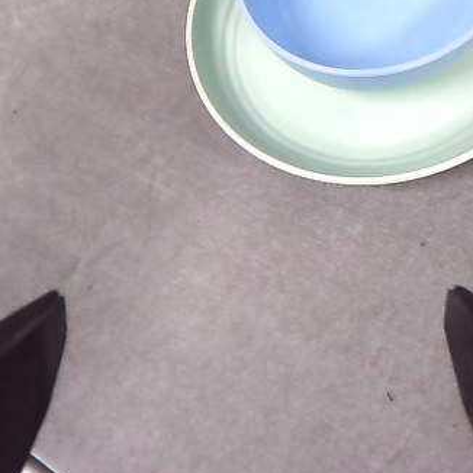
### How far does the hand have to reach forward to get level with the plate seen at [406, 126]? No need to be exact.
21 centimeters

### Which way to the plate from the tool tip, left or right?
right

